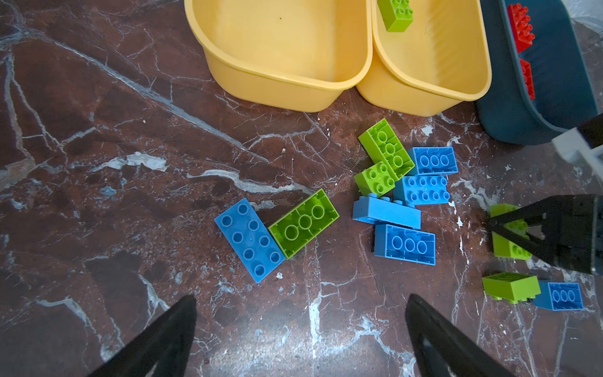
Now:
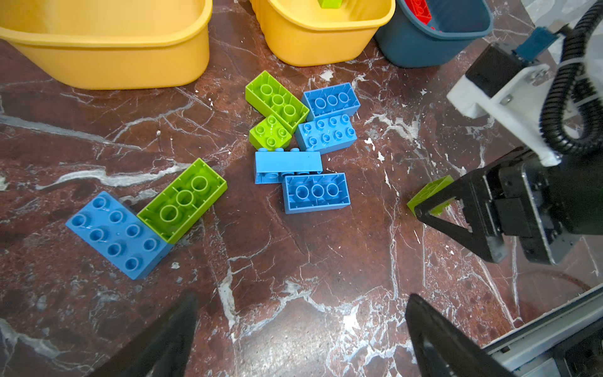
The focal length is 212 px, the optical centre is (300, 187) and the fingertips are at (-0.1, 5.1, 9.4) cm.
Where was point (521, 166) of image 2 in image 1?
out of view
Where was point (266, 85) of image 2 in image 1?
[382, 132]
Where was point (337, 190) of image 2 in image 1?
[425, 249]
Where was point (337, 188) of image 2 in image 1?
[425, 247]
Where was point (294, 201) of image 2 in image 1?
[389, 249]
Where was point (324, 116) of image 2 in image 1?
[426, 174]
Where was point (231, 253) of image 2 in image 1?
[324, 277]
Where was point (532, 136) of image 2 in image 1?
out of view
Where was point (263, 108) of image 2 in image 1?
[376, 152]
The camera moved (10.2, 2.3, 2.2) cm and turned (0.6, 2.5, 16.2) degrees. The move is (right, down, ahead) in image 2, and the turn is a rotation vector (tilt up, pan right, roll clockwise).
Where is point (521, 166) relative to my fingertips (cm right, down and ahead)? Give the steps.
Match in image 1: out of view, so can't triangulate
Estimated depth ≈ 13.9 cm
Right of the camera = (x − centre x) × depth ÷ focal length = (521 − 300) × 13.9 ÷ 212 = 14.5 cm
Down from the camera = (y − centre y) × depth ÷ focal length = (166 − 187) × 13.9 ÷ 212 = -1.4 cm
From the fingertips = (right, down, depth) − fingertips = (14.5, -1.4, 13.9) − (-0.1, 5.1, 9.4) = (14.6, -6.5, 4.5) cm
Would the fingertips close on that exact spot? no
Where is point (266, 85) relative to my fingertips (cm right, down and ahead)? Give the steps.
Match in image 1: (382, 132)
Lens distortion: small
Without the rotation = (382, 132) rotated by (-0.6, -2.5, -16.2) degrees = (354, 116)
Disparity in x = 354 − 266 = 88 px
Pixels from centre = 354 − 300 = 54 px
Depth = (focal length × move right − pixels from centre × move ahead) ÷ disparity = (212 × 10.2 − 54 × 2.2) ÷ 88 = (2162.4 − 118.8) ÷ 88 = 2043.6 ÷ 88 = 23.2 cm
Right of the camera ≈ -3.7 cm
Down from the camera ≈ -10.4 cm
From the fingertips = (right, down, depth) − fingertips = (-3.7, -10.4, 23.2) − (-0.1, 5.1, 9.4) = (-3.6, -15.5, 13.8) cm
Would the fingertips close on that exact spot? no
